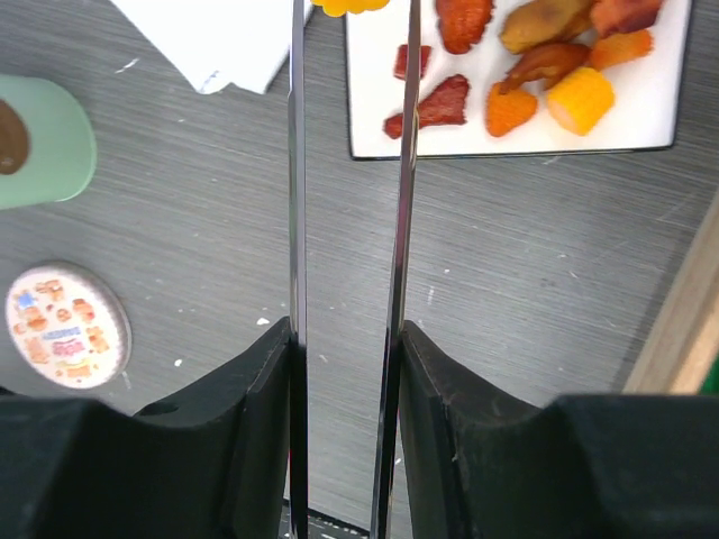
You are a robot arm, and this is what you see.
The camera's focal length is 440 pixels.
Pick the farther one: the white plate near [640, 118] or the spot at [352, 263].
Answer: The spot at [352, 263]
